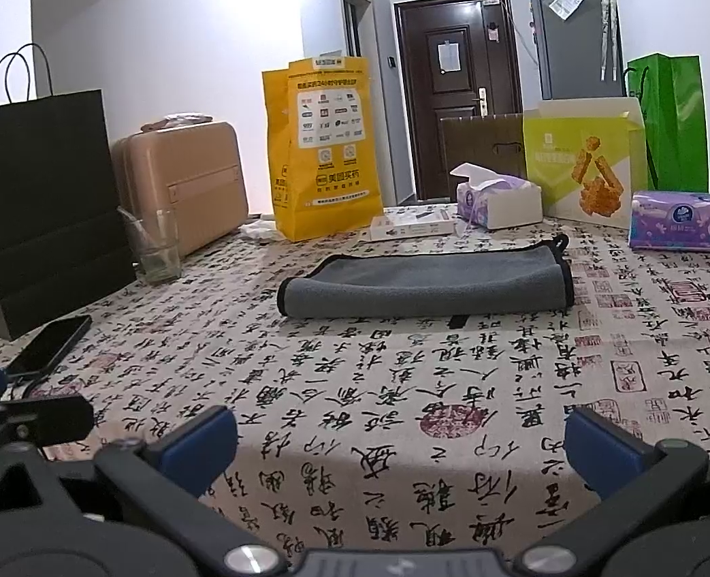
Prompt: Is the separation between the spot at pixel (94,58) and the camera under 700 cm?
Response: Yes

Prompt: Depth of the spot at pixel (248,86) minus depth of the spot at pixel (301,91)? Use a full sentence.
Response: The difference in camera distance, the spot at pixel (248,86) minus the spot at pixel (301,91), is 233.5 cm.

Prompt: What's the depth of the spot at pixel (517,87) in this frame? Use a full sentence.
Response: The camera depth at the spot at pixel (517,87) is 458.9 cm.

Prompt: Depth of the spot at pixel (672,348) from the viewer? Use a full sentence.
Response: The spot at pixel (672,348) has a depth from the camera of 34.1 cm.

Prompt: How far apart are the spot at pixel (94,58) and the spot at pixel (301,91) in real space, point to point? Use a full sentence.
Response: The spot at pixel (94,58) and the spot at pixel (301,91) sit about 367.5 cm from each other.

